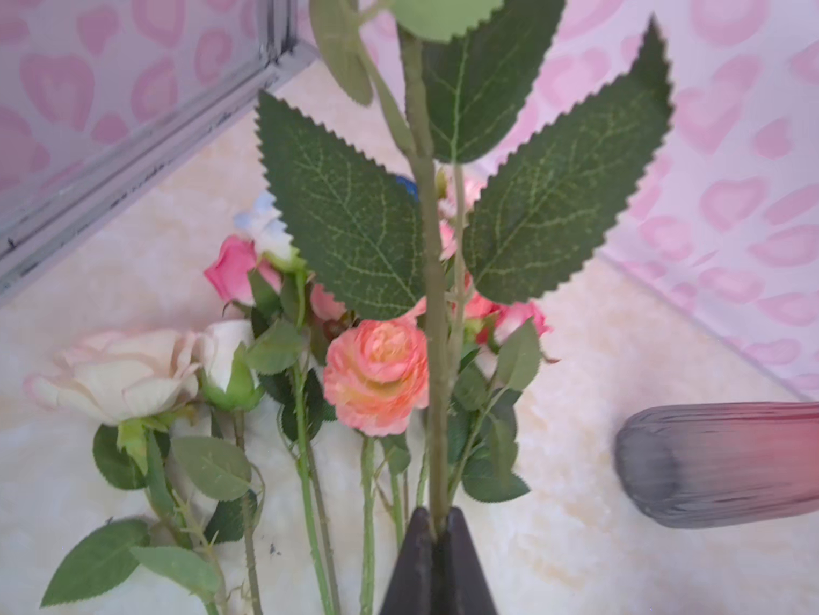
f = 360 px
Of the white rose at (x=127, y=377) and the vase at (x=718, y=464), which is a longer way from the camera?
=> vase
What's the 3D distance the white rose at (x=127, y=377) to the vase at (x=718, y=464) (centimeters)?
=> 40.7
Tell me the distance from the viewpoint to the pink rose at (x=227, y=274). Use centimeters.
=> 26.3
